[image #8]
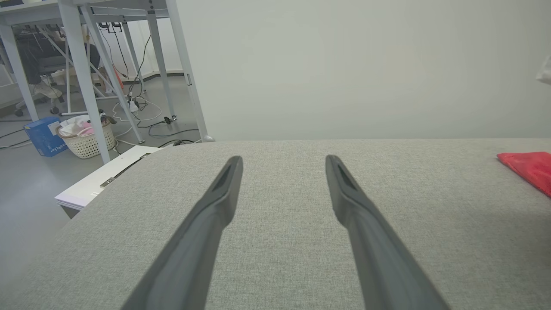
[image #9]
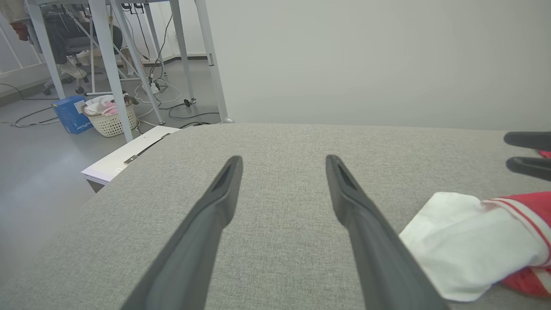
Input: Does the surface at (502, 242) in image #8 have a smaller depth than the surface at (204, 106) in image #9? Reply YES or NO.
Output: YES
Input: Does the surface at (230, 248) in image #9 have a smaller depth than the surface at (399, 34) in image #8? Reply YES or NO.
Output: YES
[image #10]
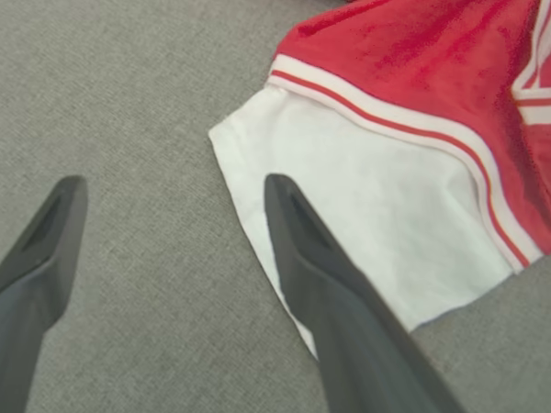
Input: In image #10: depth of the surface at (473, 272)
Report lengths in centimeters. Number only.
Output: 20.9
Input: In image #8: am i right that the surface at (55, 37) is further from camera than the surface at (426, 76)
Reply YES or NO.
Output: YES
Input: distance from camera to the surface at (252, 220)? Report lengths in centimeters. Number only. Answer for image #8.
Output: 25.2
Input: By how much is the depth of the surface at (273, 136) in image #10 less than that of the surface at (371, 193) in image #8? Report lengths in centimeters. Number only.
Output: 4.4
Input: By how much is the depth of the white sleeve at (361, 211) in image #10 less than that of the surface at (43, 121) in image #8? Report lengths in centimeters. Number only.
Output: 91.2
